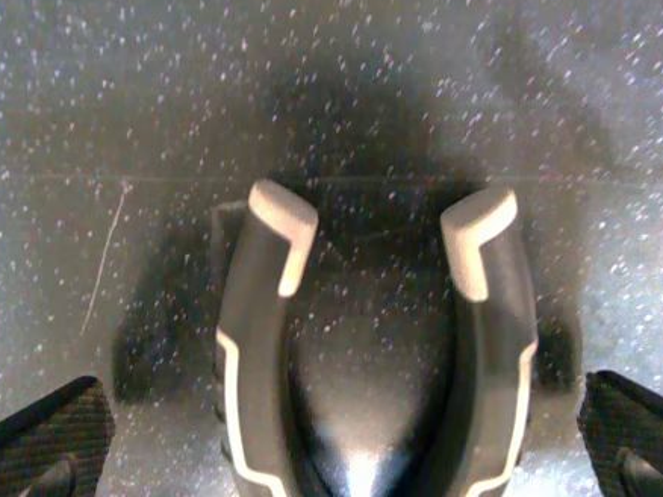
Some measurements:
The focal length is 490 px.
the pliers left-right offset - Right 0.023 metres.
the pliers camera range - 0.088 metres.
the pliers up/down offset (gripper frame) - Down 0.003 metres.
